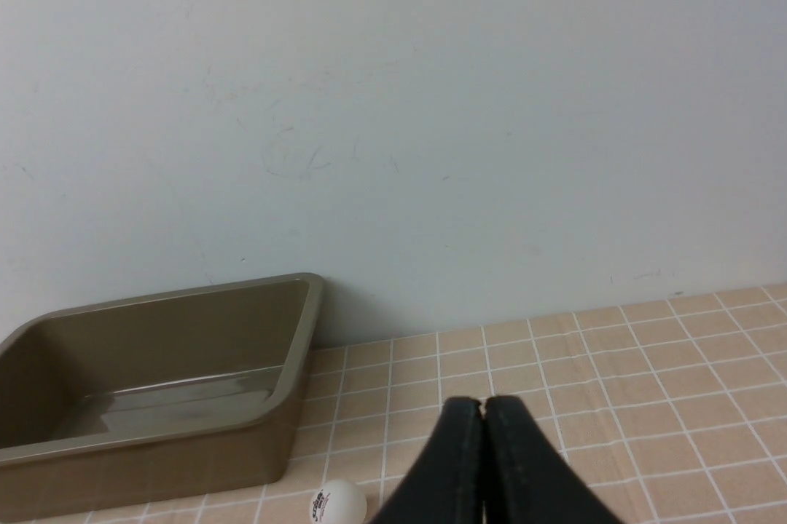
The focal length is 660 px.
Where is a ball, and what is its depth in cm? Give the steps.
Location: (337, 503)
Edge pixels: (310, 501), (366, 501)
Span in the image = 366 − 310 = 56 px
True span ≈ 3.8 cm
Distance from the camera = focal length × true span / span in the image = 660 × 3.8 / 56 = 44.8 cm
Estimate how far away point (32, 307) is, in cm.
69.1
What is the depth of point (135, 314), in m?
0.664
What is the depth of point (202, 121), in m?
0.602
